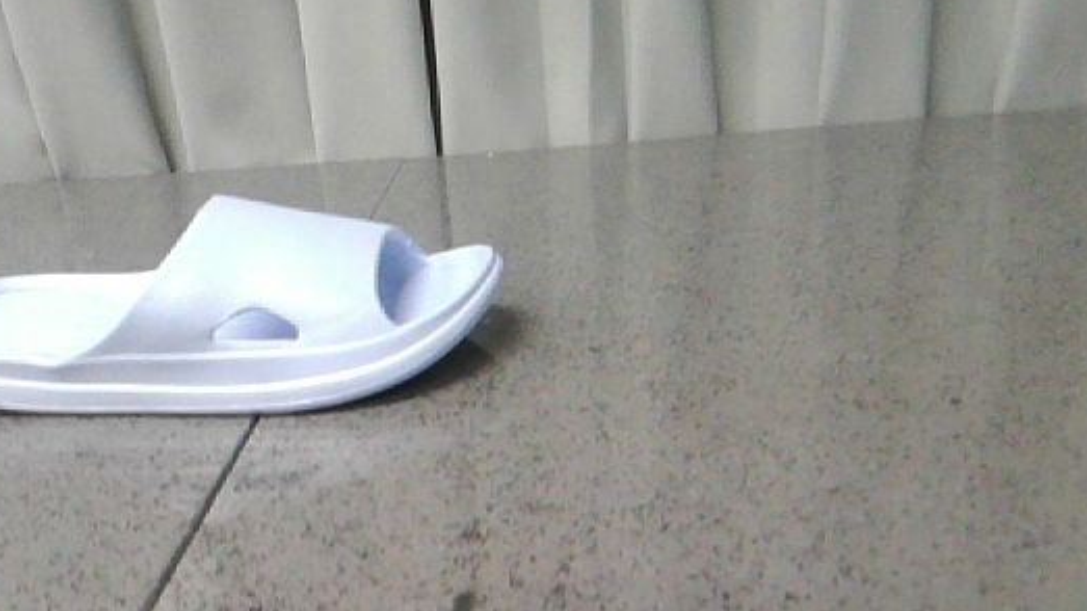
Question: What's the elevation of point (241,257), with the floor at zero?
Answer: 2.0 inches

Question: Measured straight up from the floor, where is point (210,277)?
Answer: 1.9 inches

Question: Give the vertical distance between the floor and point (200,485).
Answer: 0.0 inches

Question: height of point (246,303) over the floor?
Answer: 1.5 inches

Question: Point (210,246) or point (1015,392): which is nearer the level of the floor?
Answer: point (1015,392)

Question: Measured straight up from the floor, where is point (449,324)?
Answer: 0.9 inches

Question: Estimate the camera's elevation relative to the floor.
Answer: 6.4 inches

